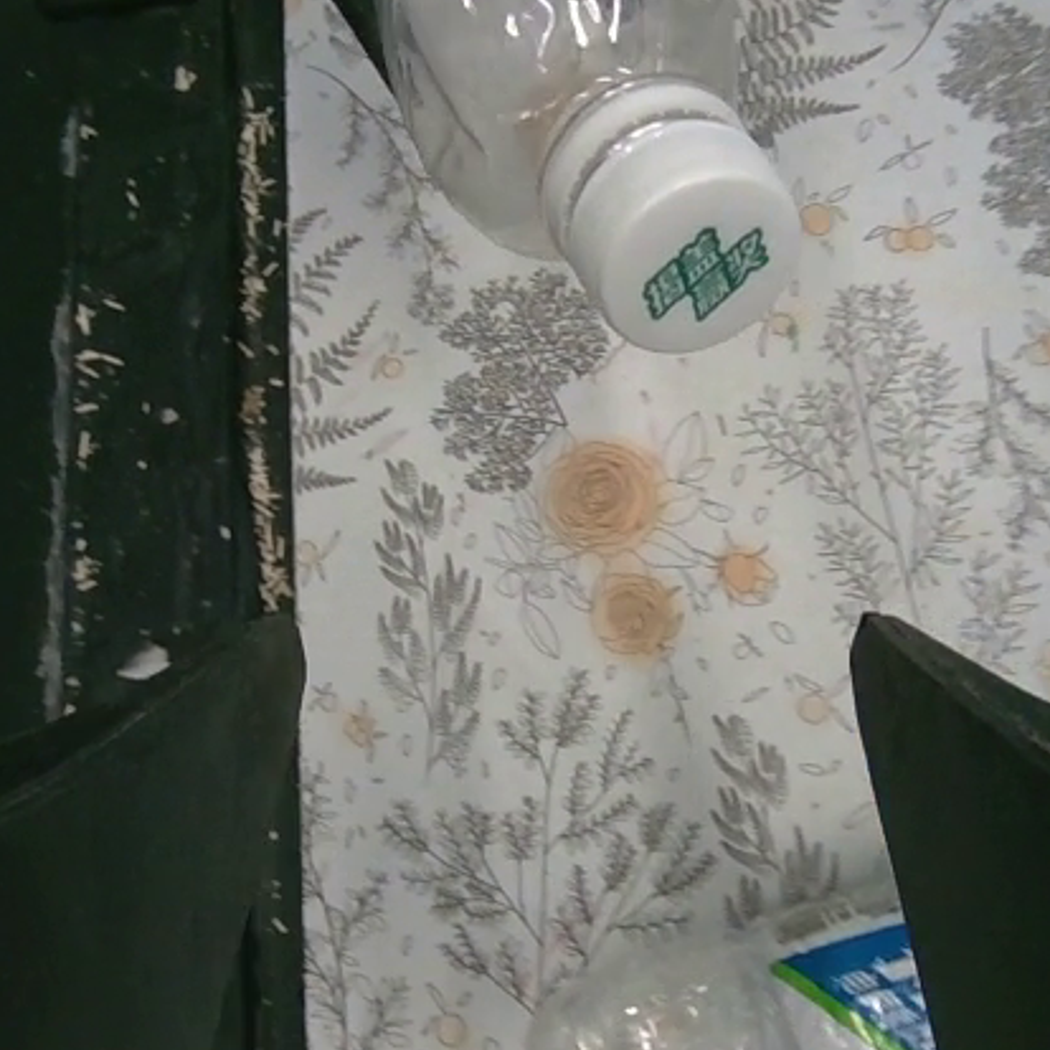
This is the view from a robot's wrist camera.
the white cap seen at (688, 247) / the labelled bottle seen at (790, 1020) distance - 0.193 m
